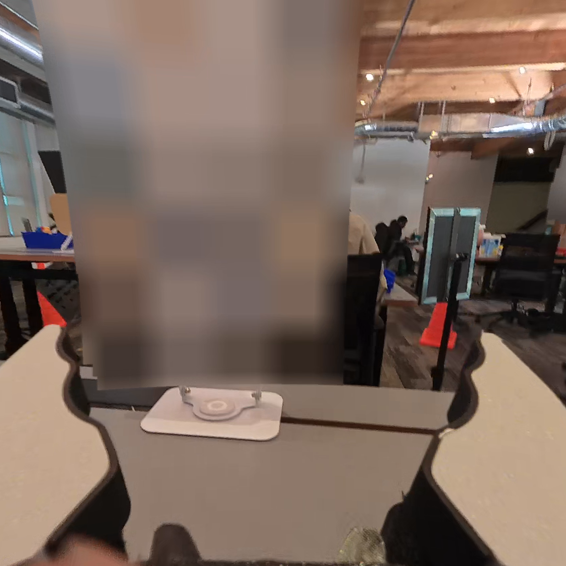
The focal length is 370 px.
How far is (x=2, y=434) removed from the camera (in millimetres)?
70

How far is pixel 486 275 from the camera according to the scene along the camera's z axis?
16.768 feet

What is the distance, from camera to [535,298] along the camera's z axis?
150.49 inches

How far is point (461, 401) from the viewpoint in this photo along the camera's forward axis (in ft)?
0.298

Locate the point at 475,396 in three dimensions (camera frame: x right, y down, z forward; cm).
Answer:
(4.6, 2.9, 8.7)

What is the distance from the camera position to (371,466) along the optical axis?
19.12 inches

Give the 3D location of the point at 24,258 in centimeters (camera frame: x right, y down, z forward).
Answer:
(-137.6, -10.1, 196.3)

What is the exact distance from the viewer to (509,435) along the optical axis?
0.076 metres

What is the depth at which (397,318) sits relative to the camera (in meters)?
4.317

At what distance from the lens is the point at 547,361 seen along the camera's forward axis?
312.4cm

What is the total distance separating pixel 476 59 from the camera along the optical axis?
5.289 meters
